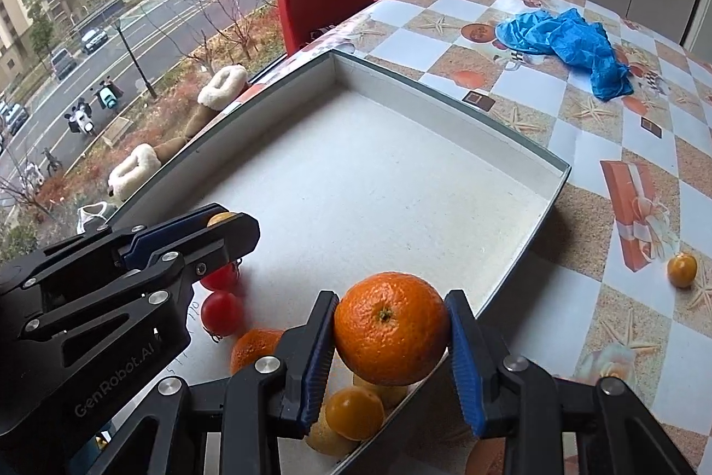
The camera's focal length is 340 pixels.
Which has fewer pixel columns between it and the image's right edge: the red tomato @ (223, 307) or the yellow fruit @ (390, 394)?
Options: the red tomato | the yellow fruit
the yellow fruit
If you cropped rows off the top of the photo one at a time, which of the red tomato @ (223, 307) or the yellow fruit @ (390, 394) would disappear first?
Options: the yellow fruit | the red tomato
the red tomato
After the wrist spins the camera half a turn around its viewing axis, where would the yellow fruit @ (390, 394) be relative to the red tomato @ (223, 307): right or left?
Options: left | right
left
